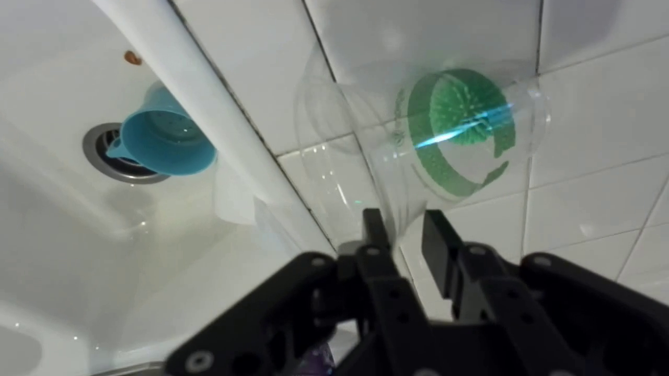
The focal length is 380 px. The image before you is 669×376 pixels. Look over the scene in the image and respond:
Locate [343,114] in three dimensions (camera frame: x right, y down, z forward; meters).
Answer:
(0.004, -0.046, 0.235)

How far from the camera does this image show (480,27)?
200 mm

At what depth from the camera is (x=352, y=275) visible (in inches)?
4.78

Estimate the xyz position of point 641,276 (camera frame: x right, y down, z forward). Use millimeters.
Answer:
(355, 102, 446)

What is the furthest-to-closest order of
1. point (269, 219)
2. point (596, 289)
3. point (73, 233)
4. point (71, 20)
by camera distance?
1. point (73, 233)
2. point (71, 20)
3. point (269, 219)
4. point (596, 289)

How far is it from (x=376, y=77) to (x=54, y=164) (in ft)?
1.644

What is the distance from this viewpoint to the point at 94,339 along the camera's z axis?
0.522m

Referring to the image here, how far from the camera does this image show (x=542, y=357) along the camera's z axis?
74mm

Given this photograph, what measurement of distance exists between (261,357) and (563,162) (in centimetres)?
27.8

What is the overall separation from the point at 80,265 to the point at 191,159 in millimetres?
260

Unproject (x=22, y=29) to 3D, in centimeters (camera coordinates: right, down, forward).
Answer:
(-30.3, -15.4, 37.0)

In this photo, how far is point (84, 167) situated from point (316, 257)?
0.535 metres

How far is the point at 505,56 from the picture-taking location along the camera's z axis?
21.3cm

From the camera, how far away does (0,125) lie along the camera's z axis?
0.458m

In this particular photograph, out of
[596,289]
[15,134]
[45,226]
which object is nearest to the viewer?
[596,289]

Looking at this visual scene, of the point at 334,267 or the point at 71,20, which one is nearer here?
the point at 334,267

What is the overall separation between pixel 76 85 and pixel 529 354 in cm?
50.7

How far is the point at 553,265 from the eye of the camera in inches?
4.60

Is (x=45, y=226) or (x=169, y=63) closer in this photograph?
(x=169, y=63)

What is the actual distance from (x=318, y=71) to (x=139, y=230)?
1.736ft

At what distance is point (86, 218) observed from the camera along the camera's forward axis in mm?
579

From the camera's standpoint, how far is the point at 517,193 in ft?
1.005
